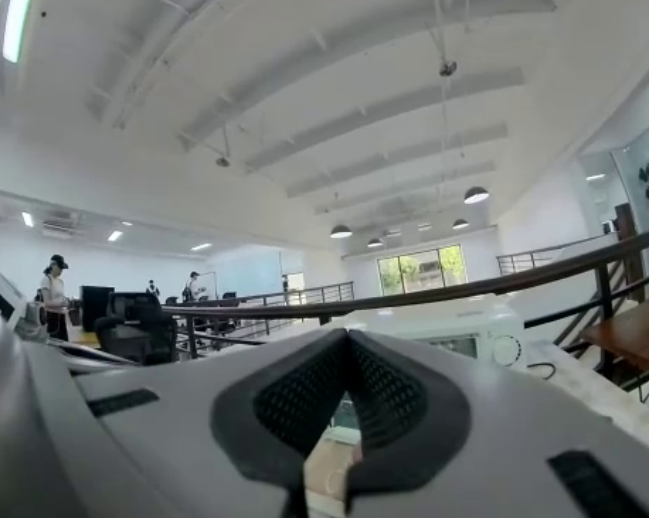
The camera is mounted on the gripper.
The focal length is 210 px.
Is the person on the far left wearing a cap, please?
Yes, a dark cap
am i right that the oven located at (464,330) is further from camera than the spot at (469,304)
no
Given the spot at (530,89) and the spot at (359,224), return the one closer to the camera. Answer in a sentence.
The spot at (530,89) and the spot at (359,224) differ in depth, and the closer of them is the spot at (530,89).
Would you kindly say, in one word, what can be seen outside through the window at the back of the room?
Greenery
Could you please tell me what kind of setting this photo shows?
An indoor, office-like space
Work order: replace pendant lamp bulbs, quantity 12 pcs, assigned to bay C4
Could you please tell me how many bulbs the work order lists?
The work order lists 12 pcs of pendant lamp bulbs.
